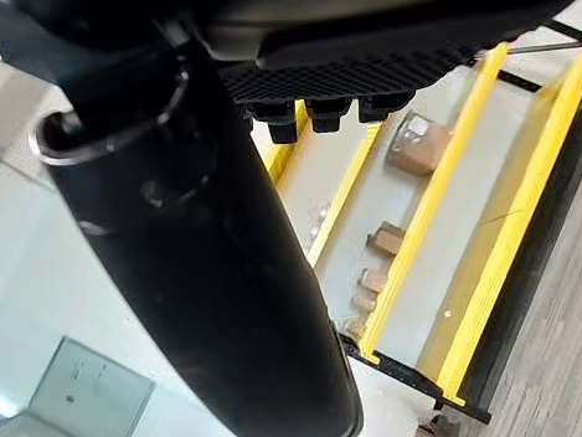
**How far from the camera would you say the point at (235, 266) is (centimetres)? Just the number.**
6.2

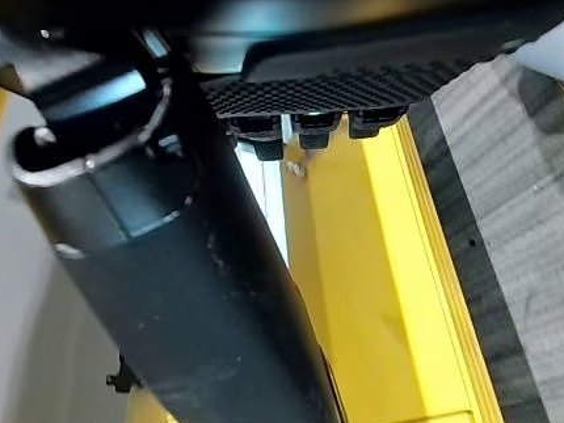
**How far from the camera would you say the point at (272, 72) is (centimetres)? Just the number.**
6.4

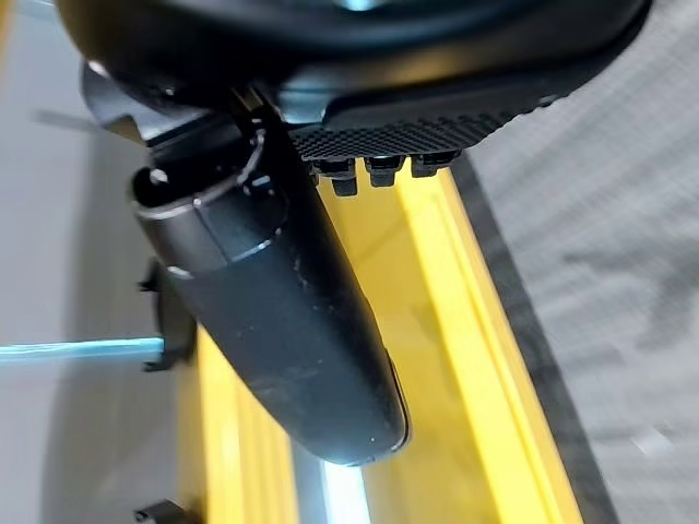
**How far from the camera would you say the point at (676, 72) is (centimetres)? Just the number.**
52.7

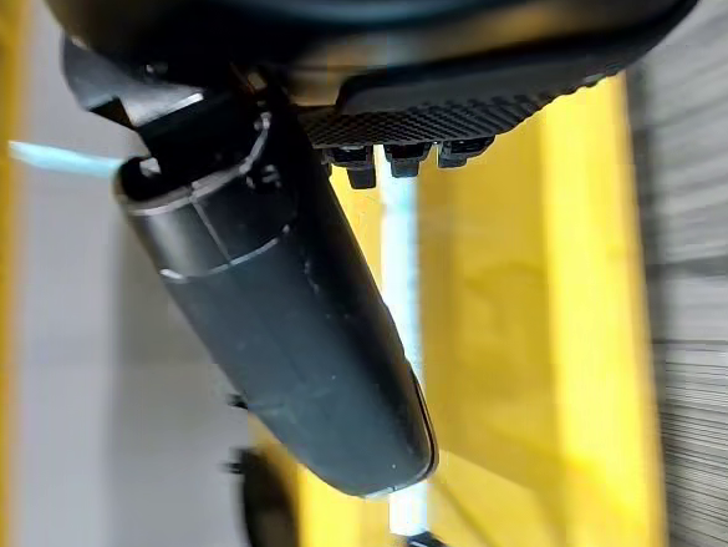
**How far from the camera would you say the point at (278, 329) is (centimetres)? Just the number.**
6.2

